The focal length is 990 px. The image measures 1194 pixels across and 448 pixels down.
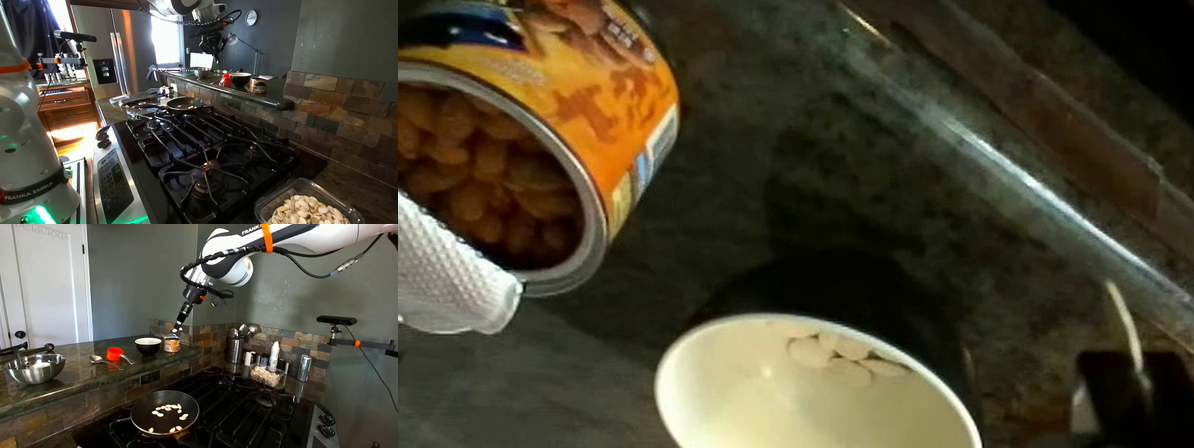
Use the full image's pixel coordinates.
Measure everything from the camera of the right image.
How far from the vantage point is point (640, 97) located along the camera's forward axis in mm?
318

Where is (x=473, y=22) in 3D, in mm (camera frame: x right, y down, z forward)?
(-87, -55, 297)

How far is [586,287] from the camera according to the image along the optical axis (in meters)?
0.426

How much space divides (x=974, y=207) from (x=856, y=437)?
0.107 metres

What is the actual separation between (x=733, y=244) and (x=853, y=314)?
9.4 centimetres

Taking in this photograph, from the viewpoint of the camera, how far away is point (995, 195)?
33.1 cm

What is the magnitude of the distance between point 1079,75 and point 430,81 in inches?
12.00

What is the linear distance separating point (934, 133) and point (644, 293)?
15.3 centimetres

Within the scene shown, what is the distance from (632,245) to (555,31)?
0.385 ft

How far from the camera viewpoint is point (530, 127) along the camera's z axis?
0.286 m

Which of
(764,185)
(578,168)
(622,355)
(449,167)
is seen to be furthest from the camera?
(622,355)

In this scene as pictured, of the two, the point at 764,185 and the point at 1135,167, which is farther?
the point at 1135,167

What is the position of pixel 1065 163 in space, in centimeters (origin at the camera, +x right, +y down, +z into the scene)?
(9.4, -2.1, 34.2)

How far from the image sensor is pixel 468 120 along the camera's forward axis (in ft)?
0.999

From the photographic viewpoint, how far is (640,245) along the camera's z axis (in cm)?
39.9

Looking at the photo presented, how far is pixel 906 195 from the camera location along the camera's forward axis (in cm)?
34.1

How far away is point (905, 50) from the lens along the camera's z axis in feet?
1.061

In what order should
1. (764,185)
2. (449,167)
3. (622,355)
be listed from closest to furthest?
1. (449,167)
2. (764,185)
3. (622,355)

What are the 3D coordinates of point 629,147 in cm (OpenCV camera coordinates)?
(-4.8, -2.2, 31.0)

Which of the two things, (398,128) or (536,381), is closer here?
(398,128)

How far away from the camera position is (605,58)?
309 mm

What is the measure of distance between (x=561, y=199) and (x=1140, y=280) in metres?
0.195

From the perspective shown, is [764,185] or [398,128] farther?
[764,185]
